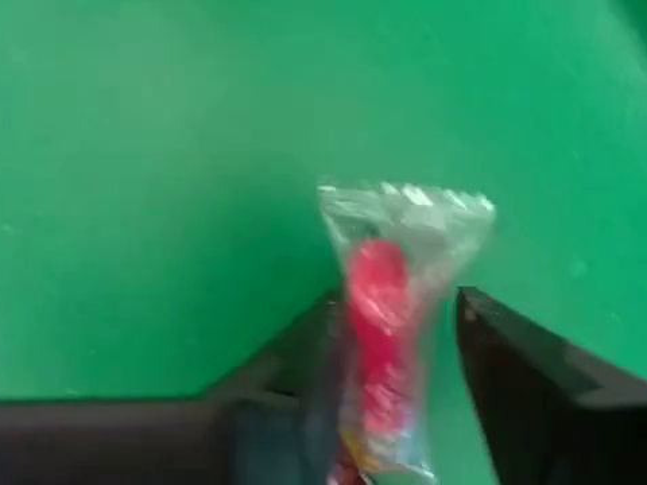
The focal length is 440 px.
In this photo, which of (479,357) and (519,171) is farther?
(519,171)

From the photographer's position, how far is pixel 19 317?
0.106 m

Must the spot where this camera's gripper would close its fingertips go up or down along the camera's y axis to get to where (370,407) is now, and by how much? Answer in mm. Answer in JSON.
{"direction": "down", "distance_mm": 21}

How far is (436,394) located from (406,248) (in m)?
0.045

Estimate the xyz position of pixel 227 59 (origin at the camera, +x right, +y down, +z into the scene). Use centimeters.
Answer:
(-2.4, -4.6, 11.1)

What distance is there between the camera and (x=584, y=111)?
0.413 ft

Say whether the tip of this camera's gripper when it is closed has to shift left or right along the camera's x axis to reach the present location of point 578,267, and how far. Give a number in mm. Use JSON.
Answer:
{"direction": "right", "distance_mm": 58}

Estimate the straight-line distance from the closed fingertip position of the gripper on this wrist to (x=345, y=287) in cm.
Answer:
1.5

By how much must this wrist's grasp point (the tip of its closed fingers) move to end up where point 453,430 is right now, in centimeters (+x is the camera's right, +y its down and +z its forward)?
(1.8, 3.5, 1.2)

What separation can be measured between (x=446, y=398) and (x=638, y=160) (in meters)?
0.095

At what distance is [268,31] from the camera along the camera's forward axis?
113 millimetres

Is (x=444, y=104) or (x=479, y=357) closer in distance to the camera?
(x=479, y=357)

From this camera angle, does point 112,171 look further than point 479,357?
Yes

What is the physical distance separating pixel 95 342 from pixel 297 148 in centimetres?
6.8

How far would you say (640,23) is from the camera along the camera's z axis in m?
0.128

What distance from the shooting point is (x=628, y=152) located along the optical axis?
12.8cm

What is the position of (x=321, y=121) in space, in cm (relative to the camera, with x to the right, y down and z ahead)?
(0.0, -3.2, 11.5)

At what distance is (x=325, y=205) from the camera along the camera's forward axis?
111 millimetres

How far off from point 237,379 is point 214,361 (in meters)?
0.051

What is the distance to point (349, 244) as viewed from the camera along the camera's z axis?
4.15 inches

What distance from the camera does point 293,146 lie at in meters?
0.114

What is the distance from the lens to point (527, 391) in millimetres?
69

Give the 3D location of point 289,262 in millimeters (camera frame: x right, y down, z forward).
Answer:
(-9, 5, 114)

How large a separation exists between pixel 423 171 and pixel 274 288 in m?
0.051
